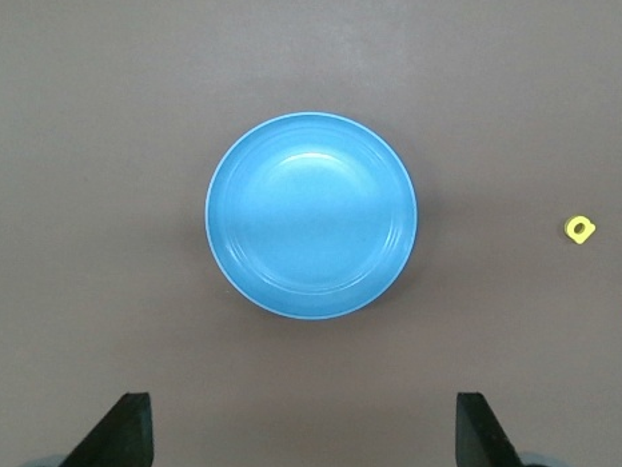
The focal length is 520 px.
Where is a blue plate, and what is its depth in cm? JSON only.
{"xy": [311, 202], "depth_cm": 49.9}
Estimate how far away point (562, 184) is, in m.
0.509
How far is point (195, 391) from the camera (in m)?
0.535
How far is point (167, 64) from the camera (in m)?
0.481
